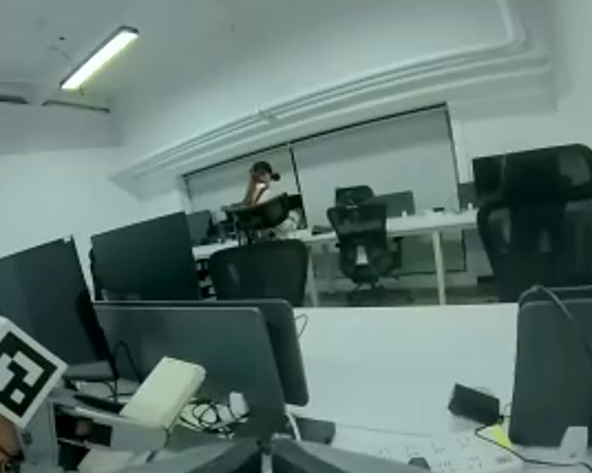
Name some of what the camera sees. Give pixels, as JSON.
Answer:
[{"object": "case", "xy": [155, 387]}]

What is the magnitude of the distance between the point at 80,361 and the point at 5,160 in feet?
14.30

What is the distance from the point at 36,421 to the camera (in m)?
0.20

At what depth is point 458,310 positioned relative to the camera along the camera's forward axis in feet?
3.34

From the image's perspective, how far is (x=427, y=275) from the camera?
11.562ft

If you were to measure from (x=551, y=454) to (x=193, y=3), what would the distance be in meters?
4.20

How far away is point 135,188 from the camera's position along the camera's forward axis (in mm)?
5148

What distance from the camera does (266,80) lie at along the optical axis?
146.77 inches

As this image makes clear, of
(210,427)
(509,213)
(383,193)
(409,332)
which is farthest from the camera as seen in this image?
(383,193)

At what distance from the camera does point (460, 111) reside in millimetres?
3046

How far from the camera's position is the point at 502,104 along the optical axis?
2848 mm

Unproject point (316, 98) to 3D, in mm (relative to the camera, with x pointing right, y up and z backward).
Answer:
(210, 1320, -3120)

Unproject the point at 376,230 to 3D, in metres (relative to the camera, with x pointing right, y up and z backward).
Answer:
(0.692, 0.053, -2.848)

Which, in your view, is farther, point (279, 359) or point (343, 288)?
point (343, 288)

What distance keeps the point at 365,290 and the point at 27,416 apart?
3.66 meters

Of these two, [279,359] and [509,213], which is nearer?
[279,359]

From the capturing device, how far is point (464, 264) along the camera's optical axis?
11.049ft

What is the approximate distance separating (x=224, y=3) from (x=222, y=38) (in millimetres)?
551
